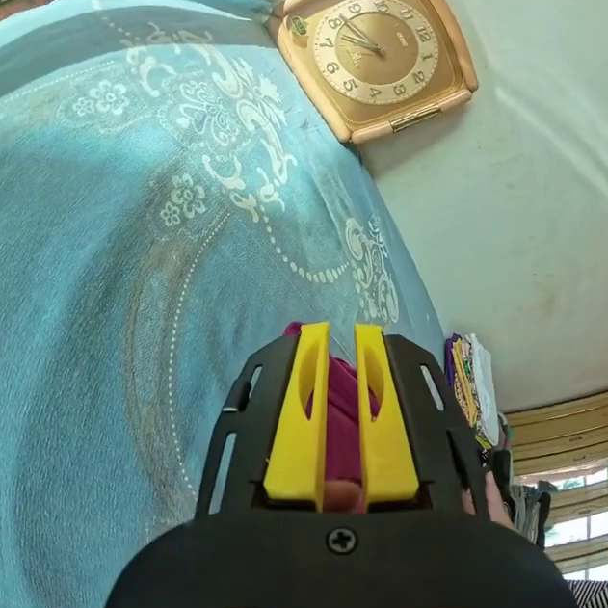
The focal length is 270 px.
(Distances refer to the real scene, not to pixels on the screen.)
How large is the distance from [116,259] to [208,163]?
159mm

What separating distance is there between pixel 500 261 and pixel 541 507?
47.92 inches

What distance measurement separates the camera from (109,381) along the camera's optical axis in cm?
14.7

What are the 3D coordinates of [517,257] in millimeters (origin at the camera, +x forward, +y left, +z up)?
(856, -839, 211)

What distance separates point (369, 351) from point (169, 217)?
21.0 centimetres

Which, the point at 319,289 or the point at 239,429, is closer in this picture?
the point at 239,429

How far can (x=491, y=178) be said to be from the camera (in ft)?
2.298

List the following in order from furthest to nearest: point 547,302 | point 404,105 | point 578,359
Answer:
point 578,359
point 547,302
point 404,105

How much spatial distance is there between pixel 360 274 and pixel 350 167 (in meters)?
0.314

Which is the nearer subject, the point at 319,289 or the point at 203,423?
the point at 203,423

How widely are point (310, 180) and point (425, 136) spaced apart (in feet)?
1.659

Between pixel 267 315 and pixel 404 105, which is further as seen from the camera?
pixel 404 105

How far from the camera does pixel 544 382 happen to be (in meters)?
1.361

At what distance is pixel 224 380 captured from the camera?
224 millimetres

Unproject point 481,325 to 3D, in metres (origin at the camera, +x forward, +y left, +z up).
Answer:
(1.152, -0.876, -0.088)

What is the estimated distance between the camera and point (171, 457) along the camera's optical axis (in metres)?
0.163

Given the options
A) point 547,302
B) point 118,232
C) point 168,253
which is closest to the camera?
point 118,232

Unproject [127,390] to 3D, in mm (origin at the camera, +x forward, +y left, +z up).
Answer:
(156, 120, -53)

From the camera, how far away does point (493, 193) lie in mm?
731

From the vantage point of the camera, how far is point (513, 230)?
792mm

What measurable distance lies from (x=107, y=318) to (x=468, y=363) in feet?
3.900

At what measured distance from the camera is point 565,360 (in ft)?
3.800

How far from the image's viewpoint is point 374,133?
2.031 ft
